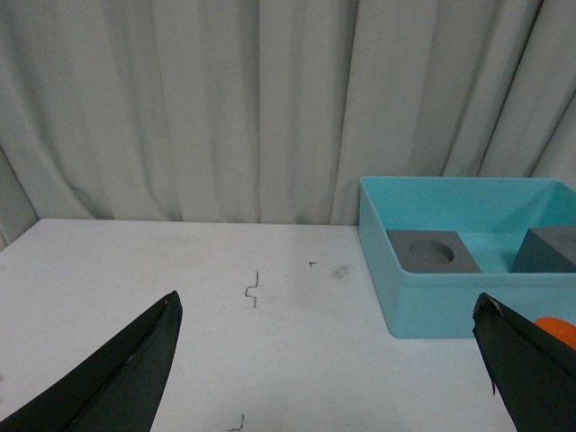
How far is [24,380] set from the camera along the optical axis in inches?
14.42

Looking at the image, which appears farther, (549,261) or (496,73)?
(496,73)

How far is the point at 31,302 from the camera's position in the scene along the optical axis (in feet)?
1.507

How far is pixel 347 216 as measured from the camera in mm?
609

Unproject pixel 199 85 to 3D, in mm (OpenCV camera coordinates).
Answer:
(-118, -181, 479)

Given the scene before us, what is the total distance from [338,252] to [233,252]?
0.532ft

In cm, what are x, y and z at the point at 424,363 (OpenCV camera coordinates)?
(14.9, 15.4, 38.8)

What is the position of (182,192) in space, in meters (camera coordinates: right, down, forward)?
(-0.171, -0.047, 0.583)

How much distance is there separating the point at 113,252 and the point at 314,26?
43.0 centimetres

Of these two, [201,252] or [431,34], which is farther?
[201,252]

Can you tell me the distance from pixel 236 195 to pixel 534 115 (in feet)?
1.490

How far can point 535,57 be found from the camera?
45.9 centimetres

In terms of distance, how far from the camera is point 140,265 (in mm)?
522

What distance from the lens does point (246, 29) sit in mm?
455

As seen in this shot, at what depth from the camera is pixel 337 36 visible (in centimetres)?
45.2

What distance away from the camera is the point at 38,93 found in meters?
0.500

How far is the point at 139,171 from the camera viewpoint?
1.837 feet

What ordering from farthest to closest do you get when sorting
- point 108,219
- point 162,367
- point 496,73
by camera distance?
point 108,219, point 496,73, point 162,367

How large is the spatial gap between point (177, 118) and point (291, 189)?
0.659 ft

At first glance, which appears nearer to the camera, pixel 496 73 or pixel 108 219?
pixel 496 73

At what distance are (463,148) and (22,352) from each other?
24.82 inches

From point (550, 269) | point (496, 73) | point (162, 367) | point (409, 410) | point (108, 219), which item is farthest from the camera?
point (108, 219)

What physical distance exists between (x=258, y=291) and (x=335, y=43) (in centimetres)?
33.6
